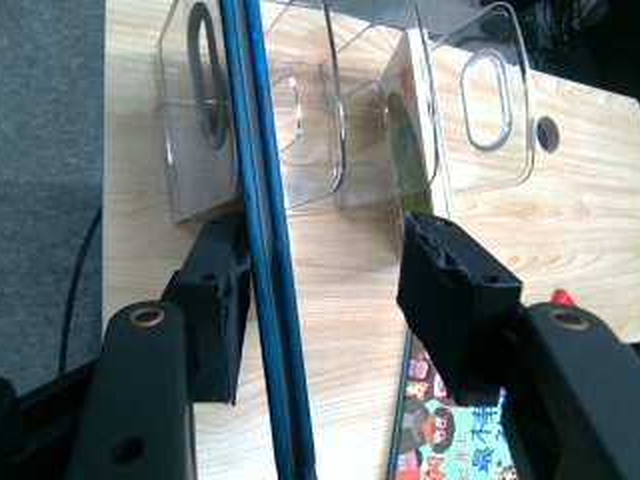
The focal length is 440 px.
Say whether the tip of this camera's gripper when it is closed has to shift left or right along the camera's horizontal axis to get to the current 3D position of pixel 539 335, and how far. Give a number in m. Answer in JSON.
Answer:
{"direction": "right", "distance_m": 0.034}

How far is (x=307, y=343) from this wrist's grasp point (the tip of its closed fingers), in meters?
0.294

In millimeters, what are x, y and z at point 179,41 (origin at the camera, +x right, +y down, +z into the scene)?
(-116, -163, 345)

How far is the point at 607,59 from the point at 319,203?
1.535 m

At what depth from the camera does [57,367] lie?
819 mm

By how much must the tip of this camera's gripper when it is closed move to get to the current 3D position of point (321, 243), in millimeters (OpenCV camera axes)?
(0, 1, 294)

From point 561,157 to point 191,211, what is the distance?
523 mm

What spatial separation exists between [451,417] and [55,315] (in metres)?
0.761

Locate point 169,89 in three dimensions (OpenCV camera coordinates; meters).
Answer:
(-0.122, -0.122, 0.340)

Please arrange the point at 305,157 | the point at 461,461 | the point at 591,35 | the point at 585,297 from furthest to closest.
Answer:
1. the point at 591,35
2. the point at 585,297
3. the point at 461,461
4. the point at 305,157

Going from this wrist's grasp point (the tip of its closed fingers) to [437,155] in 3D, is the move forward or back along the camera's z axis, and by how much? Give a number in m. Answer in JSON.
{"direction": "forward", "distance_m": 0.207}

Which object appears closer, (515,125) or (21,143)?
(515,125)

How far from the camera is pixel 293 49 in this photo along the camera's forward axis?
15.84 inches

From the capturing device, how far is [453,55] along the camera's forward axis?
0.391 meters

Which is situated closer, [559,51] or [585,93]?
[585,93]

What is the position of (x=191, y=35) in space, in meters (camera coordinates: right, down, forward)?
(-0.080, -0.126, 0.260)

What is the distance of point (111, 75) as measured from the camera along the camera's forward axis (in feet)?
1.048

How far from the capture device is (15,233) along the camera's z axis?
2.620ft

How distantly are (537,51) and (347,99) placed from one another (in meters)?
1.564

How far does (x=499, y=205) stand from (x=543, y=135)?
13.9cm

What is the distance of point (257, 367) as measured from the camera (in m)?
0.364

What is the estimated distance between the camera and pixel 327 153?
417mm

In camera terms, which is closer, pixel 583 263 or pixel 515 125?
pixel 515 125

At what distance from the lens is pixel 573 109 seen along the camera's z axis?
25.24 inches

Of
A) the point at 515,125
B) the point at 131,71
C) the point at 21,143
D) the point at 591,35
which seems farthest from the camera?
the point at 591,35

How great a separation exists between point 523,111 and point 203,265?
13.22 inches

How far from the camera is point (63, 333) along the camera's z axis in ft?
2.717
